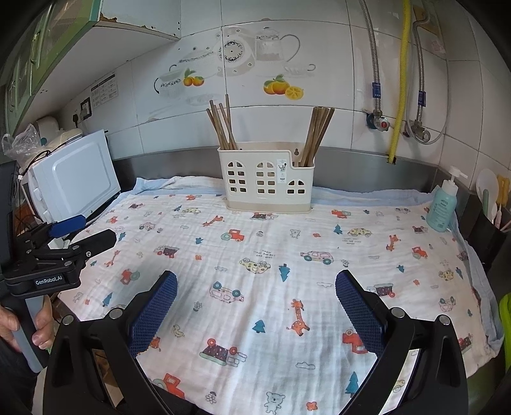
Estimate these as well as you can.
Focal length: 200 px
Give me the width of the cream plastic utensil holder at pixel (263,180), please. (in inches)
I'd put it at 7.4 in.
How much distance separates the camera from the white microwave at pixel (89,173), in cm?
That's 44.7 cm.
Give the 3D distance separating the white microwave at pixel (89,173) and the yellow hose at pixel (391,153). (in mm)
I'd say 894 mm.
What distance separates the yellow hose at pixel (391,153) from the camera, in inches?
It's 16.5 in away.
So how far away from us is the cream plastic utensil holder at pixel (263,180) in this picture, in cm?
39.2 cm, roughly.
